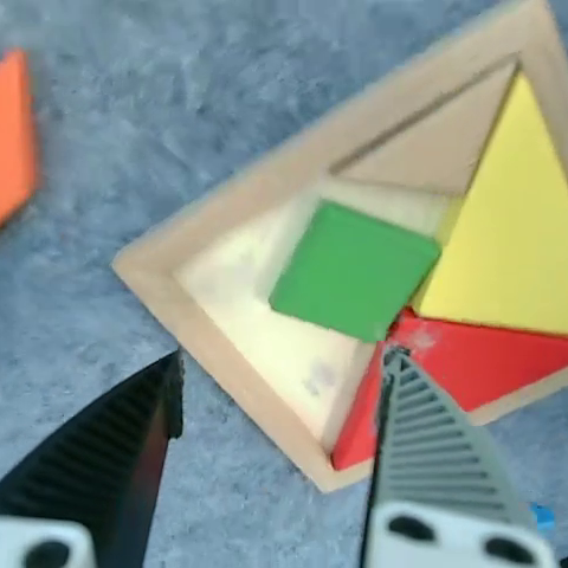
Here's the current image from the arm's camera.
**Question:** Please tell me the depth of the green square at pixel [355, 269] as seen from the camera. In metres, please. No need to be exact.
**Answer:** 0.15 metres

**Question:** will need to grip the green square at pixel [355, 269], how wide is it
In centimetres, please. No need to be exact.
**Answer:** 4 centimetres

